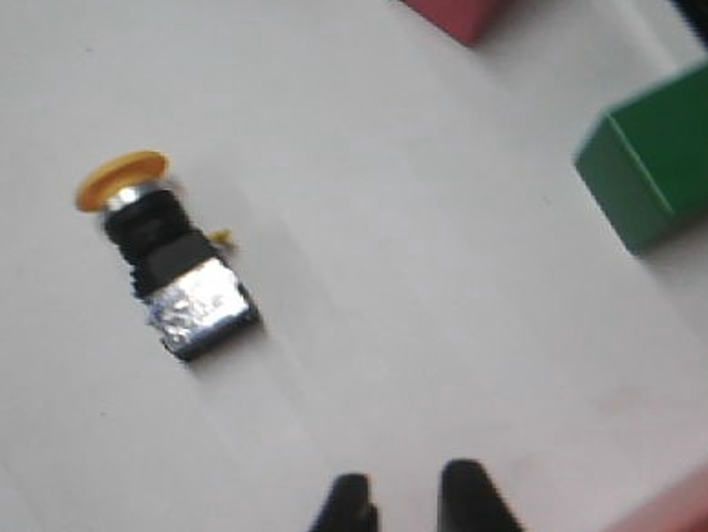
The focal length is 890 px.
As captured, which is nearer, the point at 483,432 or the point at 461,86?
the point at 483,432

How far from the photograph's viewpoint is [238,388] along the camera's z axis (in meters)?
0.338

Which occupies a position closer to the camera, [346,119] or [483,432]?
[483,432]

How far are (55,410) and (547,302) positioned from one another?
0.619 ft

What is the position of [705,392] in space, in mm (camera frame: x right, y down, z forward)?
(132, 47, 329)

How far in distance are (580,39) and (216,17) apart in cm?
14.9

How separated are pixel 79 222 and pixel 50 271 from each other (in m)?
0.022

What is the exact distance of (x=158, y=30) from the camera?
0.375 meters

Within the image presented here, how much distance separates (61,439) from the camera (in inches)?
13.24

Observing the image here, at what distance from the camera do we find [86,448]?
335 mm

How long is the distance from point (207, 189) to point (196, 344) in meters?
0.066

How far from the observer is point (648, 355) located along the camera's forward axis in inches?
13.15

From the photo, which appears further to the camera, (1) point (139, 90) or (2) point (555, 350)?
(1) point (139, 90)

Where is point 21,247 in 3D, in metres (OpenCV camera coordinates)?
(-0.127, -0.007, 0.356)

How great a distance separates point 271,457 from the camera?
0.331 meters

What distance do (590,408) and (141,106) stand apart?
212mm

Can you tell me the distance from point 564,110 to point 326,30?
0.103 metres

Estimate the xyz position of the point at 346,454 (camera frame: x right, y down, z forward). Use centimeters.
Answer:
(-0.3, 7.0, 33.1)

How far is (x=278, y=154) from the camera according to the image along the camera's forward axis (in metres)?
0.360

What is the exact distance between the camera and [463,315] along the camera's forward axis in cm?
34.1

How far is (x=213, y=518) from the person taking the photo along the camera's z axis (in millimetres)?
327
